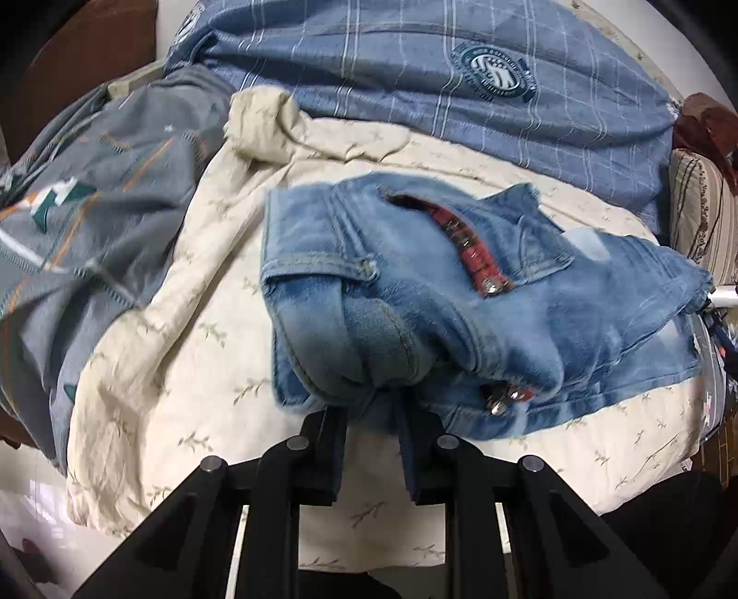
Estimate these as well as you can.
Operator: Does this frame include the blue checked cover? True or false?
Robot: True
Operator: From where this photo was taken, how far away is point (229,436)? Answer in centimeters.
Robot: I'd estimate 14.2 cm.
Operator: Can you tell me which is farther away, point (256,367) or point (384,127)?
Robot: Farther: point (384,127)
